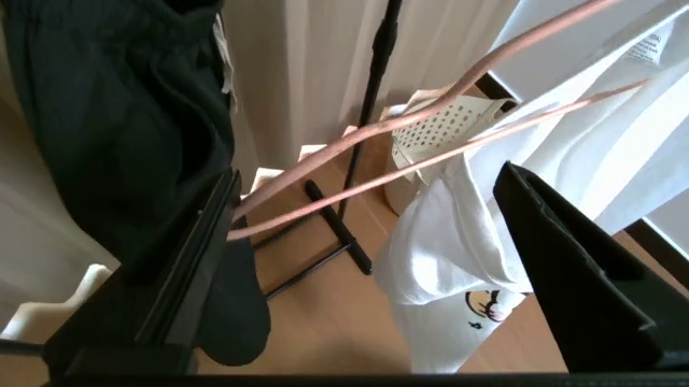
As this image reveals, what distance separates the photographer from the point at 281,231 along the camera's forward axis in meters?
1.24

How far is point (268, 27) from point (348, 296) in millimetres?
837

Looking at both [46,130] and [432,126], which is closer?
[46,130]

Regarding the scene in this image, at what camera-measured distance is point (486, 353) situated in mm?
1104

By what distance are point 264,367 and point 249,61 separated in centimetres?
85.8

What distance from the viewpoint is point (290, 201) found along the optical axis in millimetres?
1276

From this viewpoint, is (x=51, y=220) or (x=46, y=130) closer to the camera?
(x=46, y=130)

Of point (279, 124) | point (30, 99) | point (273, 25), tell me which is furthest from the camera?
point (279, 124)

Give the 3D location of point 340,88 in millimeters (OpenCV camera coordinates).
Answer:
(-3, -298, 990)

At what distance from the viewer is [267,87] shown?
0.85 m

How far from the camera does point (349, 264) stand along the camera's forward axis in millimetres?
1214

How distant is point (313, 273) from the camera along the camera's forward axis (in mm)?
1188

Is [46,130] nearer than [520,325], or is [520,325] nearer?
[46,130]

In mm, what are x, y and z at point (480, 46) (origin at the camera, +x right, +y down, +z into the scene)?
(538, -569, 1342)

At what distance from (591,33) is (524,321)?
104.0 cm

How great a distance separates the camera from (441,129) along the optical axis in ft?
4.24

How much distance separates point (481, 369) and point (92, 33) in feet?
4.05

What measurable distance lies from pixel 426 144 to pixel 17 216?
3.924 feet

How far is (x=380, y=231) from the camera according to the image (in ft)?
4.21

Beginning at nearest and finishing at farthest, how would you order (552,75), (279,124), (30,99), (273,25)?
(30,99), (273,25), (279,124), (552,75)

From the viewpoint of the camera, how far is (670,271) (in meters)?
1.24

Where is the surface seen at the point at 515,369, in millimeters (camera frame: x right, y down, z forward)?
(544, 553, 1082)

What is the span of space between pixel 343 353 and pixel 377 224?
45.9 cm
